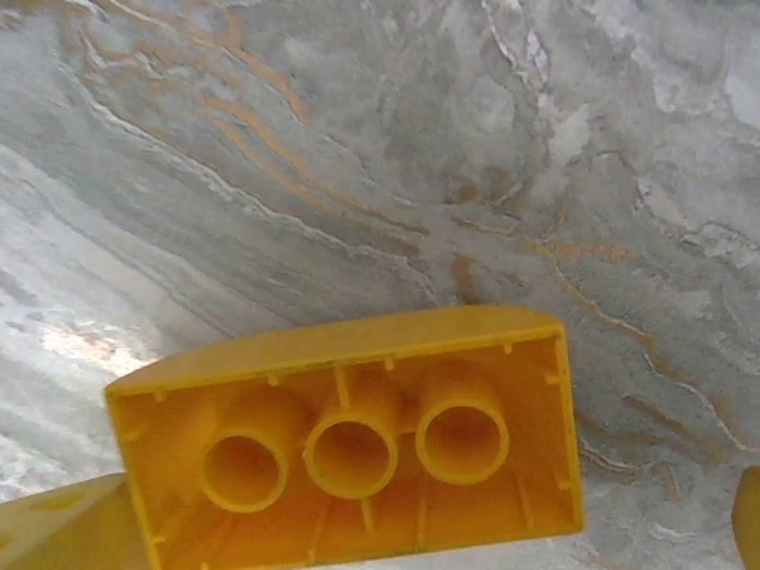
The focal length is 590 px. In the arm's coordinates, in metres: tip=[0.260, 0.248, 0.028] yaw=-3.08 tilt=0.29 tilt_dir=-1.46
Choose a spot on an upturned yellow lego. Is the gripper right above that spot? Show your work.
Upturned yellow lego: at (357, 444)
Going straight down, the gripper lands at: (449, 499)
Gap right in the image: about -0.013 m
Gap up in the image: about 0.011 m
Image right, in the arm's axes = (cos(yaw), sin(yaw)) = (cos(-3.08), sin(-3.08)) = (-0.998, -0.062)
Image up, in the arm's axes = (-sin(yaw), cos(yaw)) = (0.062, -0.998)
Move = gap right * image right + gap up * image up = -0.013 * (-0.998, -0.062) + 0.011 * (0.062, -0.998) = (0.014, -0.010) m
Goal = tip + move = (0.260, 0.248) + (0.014, -0.010) = (0.274, 0.238) m
Distance to move = sqrt(0.014^2 + (-0.010)^2) = 0.017 m
Lined up (within 0.02 m)? 0.017 < 0.02, so yes
